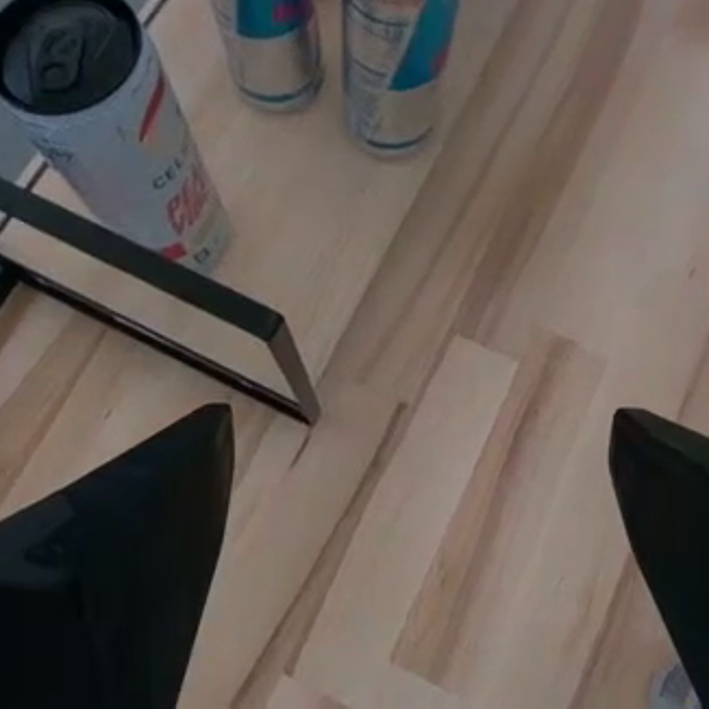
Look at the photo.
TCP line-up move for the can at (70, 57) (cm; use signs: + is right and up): (-11.5, 5.9)
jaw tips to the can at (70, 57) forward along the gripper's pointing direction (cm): 15.7
